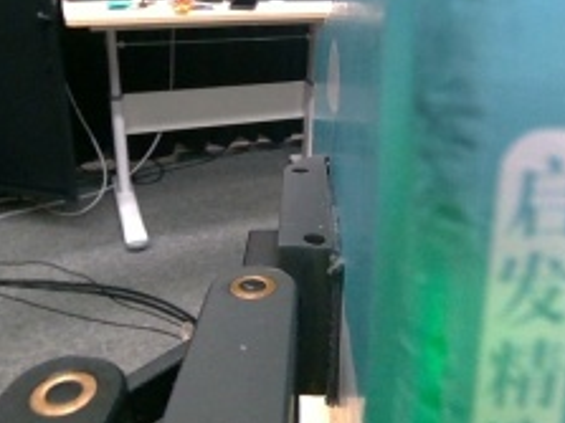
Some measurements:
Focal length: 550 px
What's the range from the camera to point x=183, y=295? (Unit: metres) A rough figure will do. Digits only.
1.6
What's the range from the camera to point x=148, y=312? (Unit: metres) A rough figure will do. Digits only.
1.5
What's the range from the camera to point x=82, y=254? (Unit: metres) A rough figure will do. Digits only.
1.7
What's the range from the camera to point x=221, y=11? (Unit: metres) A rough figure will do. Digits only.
1.5
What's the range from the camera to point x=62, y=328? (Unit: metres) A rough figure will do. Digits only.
1.5
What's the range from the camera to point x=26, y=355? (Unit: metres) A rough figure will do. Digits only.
1.4
